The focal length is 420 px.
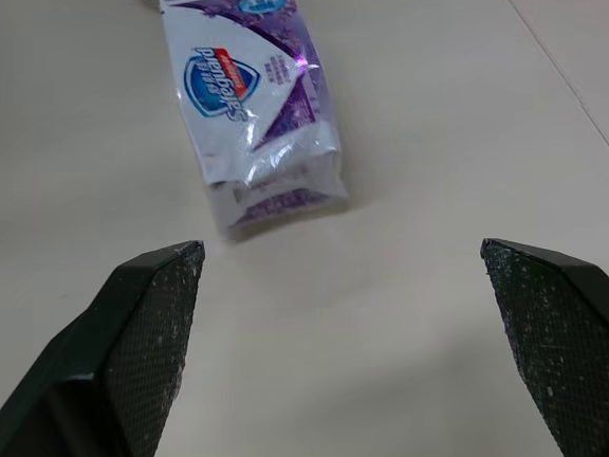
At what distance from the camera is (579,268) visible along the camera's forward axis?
0.239ft

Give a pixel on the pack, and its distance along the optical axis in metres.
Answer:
[248,112], 0.157 metres

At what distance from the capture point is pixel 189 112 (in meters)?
0.156

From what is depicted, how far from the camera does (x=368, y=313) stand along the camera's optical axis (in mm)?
149

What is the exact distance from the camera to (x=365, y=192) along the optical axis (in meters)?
0.176

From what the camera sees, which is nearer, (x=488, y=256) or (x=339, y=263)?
(x=488, y=256)

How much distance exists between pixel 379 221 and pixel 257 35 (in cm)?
9.3

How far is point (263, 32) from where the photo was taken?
173mm

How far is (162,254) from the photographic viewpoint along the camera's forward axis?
87 millimetres

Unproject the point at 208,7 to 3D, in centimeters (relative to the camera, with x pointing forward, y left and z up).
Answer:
(17.9, 4.2, 9.6)

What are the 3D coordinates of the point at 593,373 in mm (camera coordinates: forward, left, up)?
(64, -45, -23)

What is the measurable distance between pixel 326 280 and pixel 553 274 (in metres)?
0.093

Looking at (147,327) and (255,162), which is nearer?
(147,327)

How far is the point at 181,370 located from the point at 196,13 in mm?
153

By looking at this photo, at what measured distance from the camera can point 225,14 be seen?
17.6cm

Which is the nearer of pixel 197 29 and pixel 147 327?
pixel 147 327

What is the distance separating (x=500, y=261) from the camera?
9.5 centimetres

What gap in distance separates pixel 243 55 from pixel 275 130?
4.1 centimetres
